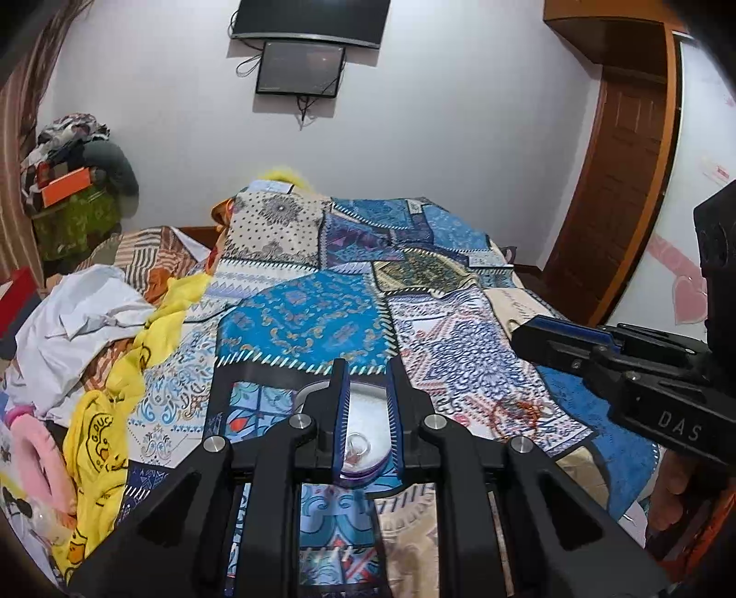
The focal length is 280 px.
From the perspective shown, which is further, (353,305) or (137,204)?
(137,204)

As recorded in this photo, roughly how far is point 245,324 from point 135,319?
417mm

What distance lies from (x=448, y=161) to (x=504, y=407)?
1.579 metres

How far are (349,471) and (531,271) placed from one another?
248.1 centimetres

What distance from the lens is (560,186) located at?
68.10 inches

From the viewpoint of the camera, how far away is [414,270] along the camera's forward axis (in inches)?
22.20

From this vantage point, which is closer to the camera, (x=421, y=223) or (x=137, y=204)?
(x=421, y=223)

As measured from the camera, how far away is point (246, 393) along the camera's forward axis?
0.812 ft

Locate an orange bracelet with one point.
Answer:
[520,410]

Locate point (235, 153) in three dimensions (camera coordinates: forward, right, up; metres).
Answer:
(1.206, -0.685, 0.734)

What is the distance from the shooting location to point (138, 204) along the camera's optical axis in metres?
1.162

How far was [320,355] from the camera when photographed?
1.067 ft

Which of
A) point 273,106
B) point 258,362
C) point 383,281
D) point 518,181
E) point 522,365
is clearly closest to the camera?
point 258,362

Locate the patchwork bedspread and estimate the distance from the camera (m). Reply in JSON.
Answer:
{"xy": [304, 318], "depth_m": 0.366}

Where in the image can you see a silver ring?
(358,445)

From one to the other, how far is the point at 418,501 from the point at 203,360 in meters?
0.263

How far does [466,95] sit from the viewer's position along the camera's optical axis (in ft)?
4.105

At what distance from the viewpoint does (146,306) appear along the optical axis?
0.524 m

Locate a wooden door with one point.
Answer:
(617, 193)

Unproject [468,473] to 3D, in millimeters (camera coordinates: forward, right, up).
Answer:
(55, 24, -43)

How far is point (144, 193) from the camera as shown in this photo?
3.745 ft
